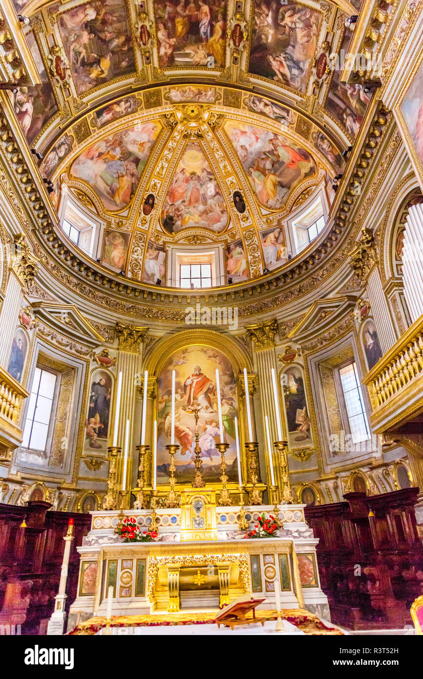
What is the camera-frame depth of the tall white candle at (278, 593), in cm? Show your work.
Opposite edges: (276, 578), (279, 613)
Real size across the view ≈ 38.7 cm
Size in the image = √((279 - 276)² + (613 - 578)²) = 35 px
Focal length ≈ 410 px
Depth = focal length · real size / size in the image = 410 · 38.7 / 35 = 453.3 cm
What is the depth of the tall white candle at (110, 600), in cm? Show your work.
Opposite edges: (111, 585), (108, 620)
Real size across the view ≈ 37.5 cm
Size in the image = √((111 - 108)² + (620 - 585)²) = 35 px
Depth = focal length · real size / size in the image = 410 · 37.5 / 35 = 439.3 cm
